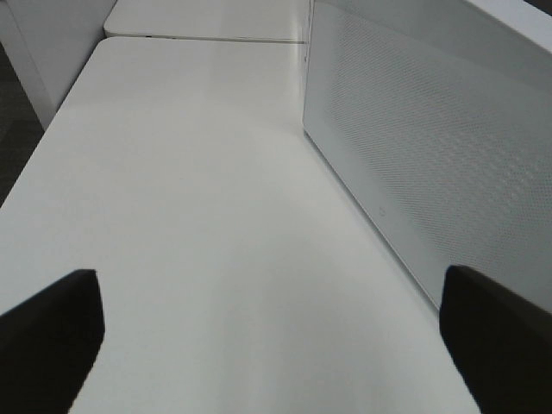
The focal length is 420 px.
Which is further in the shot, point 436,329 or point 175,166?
point 175,166

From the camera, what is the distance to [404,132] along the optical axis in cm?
35.7

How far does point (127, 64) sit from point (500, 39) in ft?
1.830

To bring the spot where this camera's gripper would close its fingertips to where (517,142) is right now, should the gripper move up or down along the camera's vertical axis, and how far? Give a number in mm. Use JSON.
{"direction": "up", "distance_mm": 59}

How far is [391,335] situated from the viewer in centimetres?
37.8

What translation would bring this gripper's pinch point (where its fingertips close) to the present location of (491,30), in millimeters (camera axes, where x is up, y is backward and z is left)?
(123, -127, -125)

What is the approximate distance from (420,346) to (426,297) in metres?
0.050

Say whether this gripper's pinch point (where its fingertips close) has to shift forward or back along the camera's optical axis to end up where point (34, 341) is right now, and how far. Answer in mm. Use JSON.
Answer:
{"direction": "back", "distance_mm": 32}

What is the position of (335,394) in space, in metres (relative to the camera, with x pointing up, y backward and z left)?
(-0.166, -0.344, -0.049)

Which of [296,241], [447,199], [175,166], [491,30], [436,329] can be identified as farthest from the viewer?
[175,166]

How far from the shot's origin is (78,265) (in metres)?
0.422

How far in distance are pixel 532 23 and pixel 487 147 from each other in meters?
0.076

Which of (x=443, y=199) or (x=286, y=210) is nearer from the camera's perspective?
(x=443, y=199)

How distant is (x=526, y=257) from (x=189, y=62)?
54.5cm

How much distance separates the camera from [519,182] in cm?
26.2

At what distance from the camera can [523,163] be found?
0.254 m

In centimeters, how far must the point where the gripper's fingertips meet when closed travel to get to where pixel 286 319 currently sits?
27.9

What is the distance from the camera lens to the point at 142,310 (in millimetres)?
390

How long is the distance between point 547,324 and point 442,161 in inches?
9.86

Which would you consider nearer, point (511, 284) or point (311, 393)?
point (511, 284)

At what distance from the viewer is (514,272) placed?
0.938 ft

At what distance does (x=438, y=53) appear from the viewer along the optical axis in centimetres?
29.3

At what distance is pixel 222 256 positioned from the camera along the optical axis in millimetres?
430

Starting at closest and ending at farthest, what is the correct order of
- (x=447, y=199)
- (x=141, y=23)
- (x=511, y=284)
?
(x=511, y=284), (x=447, y=199), (x=141, y=23)

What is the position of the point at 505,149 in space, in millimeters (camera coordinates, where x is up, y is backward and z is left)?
(24, -264, -142)

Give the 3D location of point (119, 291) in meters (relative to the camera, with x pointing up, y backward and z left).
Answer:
(-0.097, -0.403, 0.146)

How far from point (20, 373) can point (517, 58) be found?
0.862 ft
